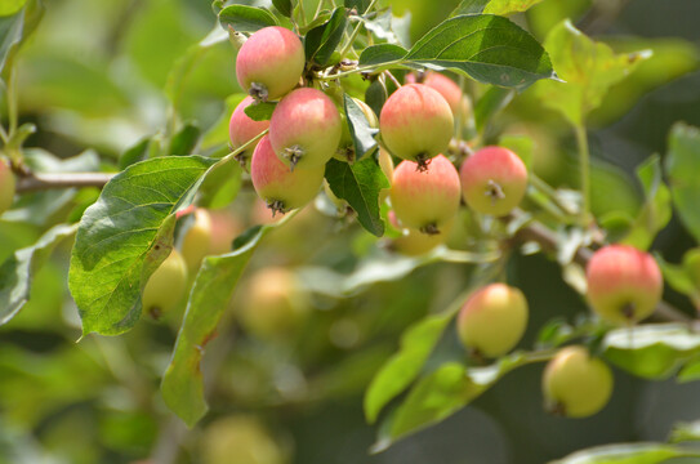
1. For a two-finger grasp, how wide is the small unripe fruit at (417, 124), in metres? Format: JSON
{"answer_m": 0.024}
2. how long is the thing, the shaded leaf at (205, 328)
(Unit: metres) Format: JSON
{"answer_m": 0.080}
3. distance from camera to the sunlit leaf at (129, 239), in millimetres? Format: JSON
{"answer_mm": 420}
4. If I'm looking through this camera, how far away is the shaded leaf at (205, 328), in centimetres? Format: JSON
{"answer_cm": 45.0}
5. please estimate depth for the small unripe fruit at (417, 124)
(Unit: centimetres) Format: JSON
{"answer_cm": 40.5}
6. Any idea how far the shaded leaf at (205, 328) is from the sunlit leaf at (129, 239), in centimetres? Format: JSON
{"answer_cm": 4.9}
